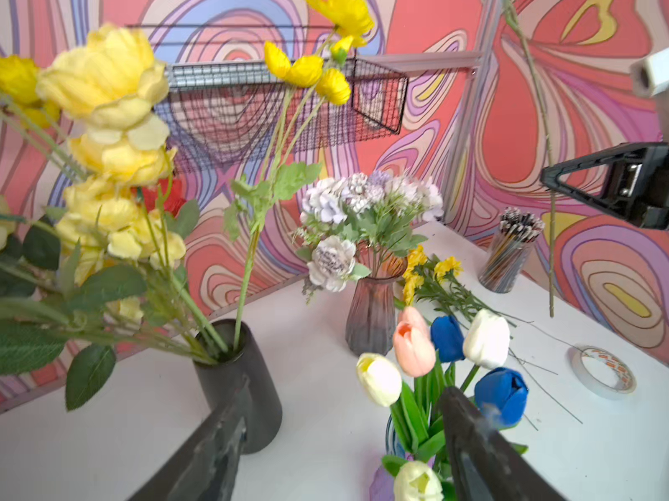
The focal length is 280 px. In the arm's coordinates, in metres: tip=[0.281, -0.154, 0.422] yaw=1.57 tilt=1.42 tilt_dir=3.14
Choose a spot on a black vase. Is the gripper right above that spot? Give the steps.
Black vase: pixel (220, 378)
Going straight down, the gripper lands: below the picture
Error right in the picture ≈ -0.136 m
Error up in the picture ≈ 0.133 m
Picture right, in the arm's axes = (cos(yaw), sin(yaw)) = (cos(1.57), sin(1.57)) = (0.001, 1.000)
Picture up, in the arm's axes = (-sin(yaw), cos(yaw)) = (-1.000, 0.001)
Move = error right * picture right + error up * picture up = -0.136 * (0.001, 1.000) + 0.133 * (-1.000, 0.001) = (-0.133, -0.136) m
Target = tip + move = (0.281, -0.154) + (-0.133, -0.136) = (0.148, -0.290) m
Distance to move = sqrt((-0.133)^2 + (-0.136)^2) = 0.190 m
Lined up (within 0.02 m)? 0.190 >= 0.02, so no
